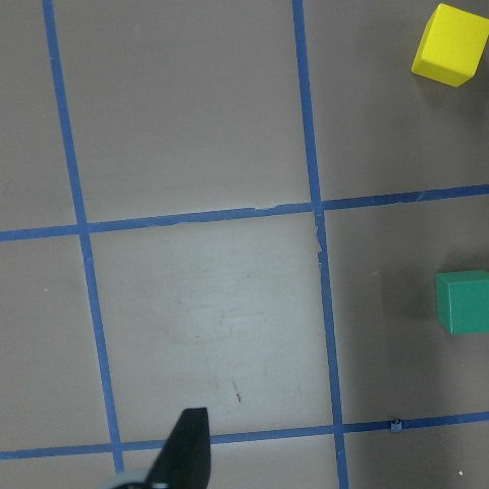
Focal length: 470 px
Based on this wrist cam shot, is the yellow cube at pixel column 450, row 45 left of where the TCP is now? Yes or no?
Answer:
No
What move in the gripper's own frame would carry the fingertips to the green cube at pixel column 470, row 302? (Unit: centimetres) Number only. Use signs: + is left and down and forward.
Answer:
[-13.0, 2.5, 27.3]
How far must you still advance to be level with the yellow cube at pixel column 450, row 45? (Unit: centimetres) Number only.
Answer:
27.0
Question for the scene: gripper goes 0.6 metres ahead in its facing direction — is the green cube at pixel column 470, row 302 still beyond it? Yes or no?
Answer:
No
